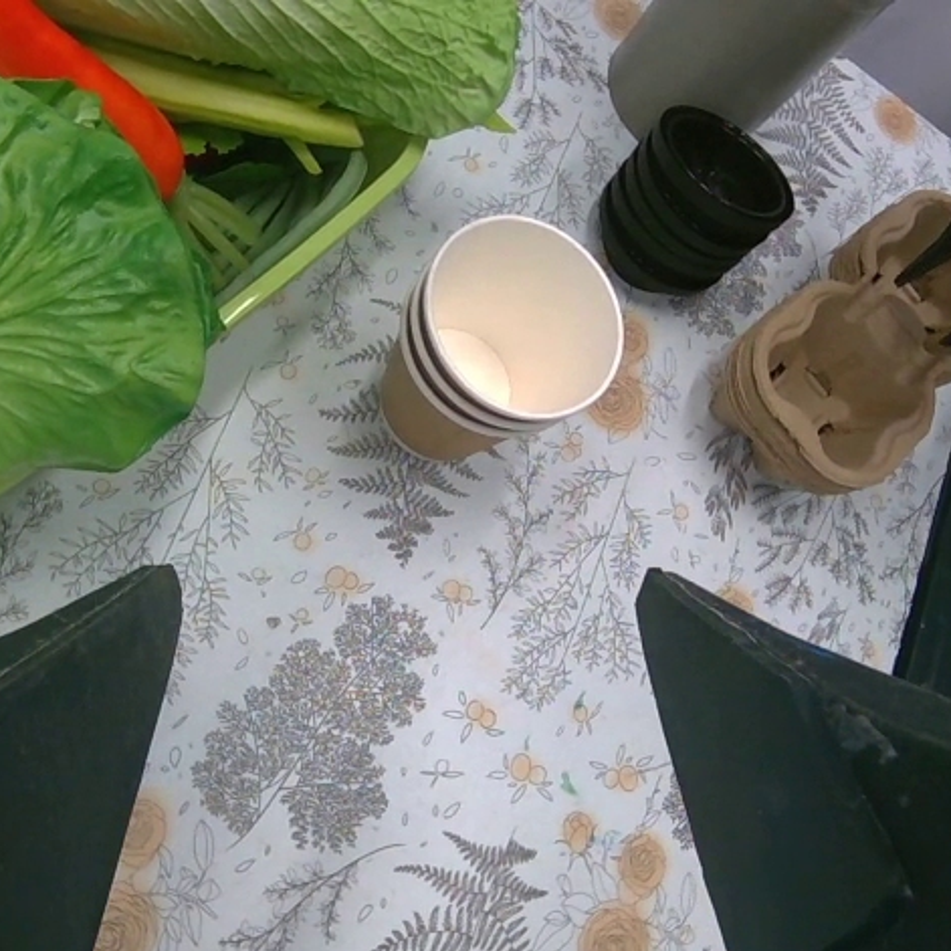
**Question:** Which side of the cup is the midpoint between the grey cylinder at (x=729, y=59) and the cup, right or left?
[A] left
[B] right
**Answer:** B

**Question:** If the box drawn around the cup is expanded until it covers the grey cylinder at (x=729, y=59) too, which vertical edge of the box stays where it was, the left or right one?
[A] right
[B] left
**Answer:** B

